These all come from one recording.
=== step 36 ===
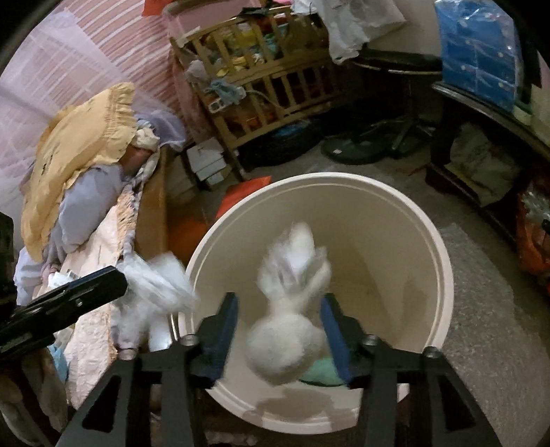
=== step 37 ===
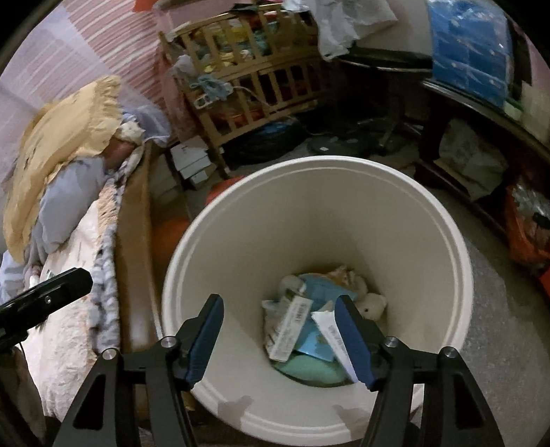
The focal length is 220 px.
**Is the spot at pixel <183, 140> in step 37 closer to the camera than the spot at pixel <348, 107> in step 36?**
no

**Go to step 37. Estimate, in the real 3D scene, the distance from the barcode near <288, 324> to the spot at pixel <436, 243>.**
0.226 meters

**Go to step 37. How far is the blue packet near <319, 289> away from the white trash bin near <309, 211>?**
0.127 meters

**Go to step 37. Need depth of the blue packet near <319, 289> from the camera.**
0.324 meters

